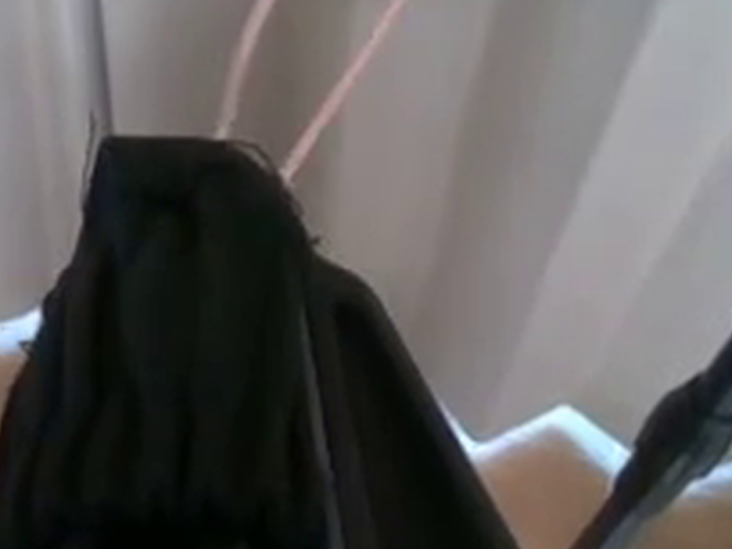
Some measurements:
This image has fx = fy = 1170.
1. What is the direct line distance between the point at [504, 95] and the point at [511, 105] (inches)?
0.5 inches
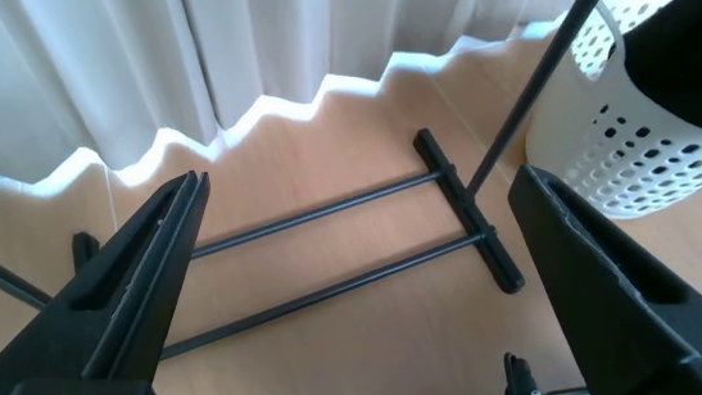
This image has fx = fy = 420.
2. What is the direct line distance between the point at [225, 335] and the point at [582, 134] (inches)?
29.2 inches
